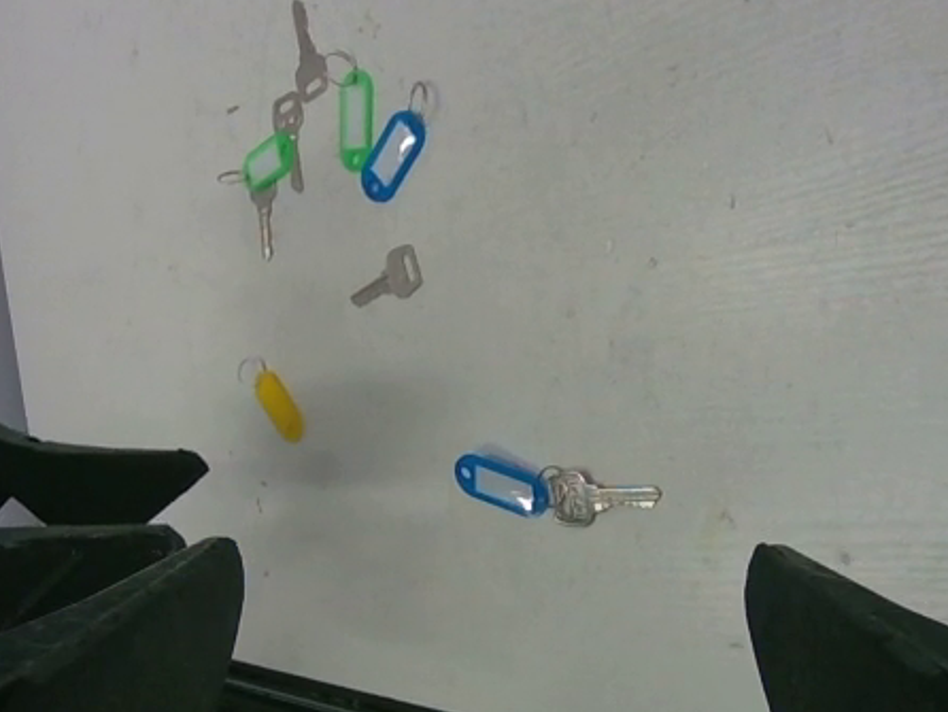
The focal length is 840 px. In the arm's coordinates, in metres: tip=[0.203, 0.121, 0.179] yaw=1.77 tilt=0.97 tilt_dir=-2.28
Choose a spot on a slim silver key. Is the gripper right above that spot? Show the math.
Slim silver key: at (262, 196)
Where the gripper would land: (847, 442)
Error right in the picture ≈ -0.335 m
Error up in the picture ≈ 0.107 m
Picture right, in the arm's axes = (cos(yaw), sin(yaw)) = (cos(1.77), sin(1.77)) = (-0.198, 0.980)
Picture up, in the arm's axes = (-sin(yaw), cos(yaw)) = (-0.980, -0.198)
Move = error right · picture right + error up · picture up = -0.335 · (-0.198, 0.980) + 0.107 · (-0.980, -0.198) = (-0.039, -0.349) m
New position = tip + move = (0.203, 0.121) + (-0.039, -0.349) = (0.164, -0.228) m
Length of the move = √((-0.039)² + (-0.349)²) = 0.351 m
Lined up (within 0.02 m)? 0.351 ≥ 0.02, so no
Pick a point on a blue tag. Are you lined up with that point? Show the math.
Blue tag: at (487, 481)
Where the gripper would land: (847, 442)
Error right in the picture ≈ -0.160 m
Error up in the picture ≈ -0.035 m
Picture right, in the arm's axes = (cos(yaw), sin(yaw)) = (cos(1.77), sin(1.77)) = (-0.198, 0.980)
Picture up, in the arm's axes = (-sin(yaw), cos(yaw)) = (-0.980, -0.198)
Move = error right · picture right + error up · picture up = -0.160 · (-0.198, 0.980) + (-0.035) · (-0.980, -0.198) = (0.066, -0.150) m
New position = tip + move = (0.203, 0.121) + (0.066, -0.150) = (0.269, -0.029) m
Length of the move = √(0.066² + (-0.150)²) = 0.164 m
Lined up (within 0.02 m)? 0.164 ≥ 0.02, so no
